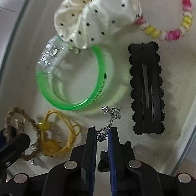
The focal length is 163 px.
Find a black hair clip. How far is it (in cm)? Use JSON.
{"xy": [146, 92], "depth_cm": 13.7}
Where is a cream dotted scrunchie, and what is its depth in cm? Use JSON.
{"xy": [100, 10], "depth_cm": 10.8}
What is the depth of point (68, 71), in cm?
17.1
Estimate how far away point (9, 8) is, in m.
1.060
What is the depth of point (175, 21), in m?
0.133
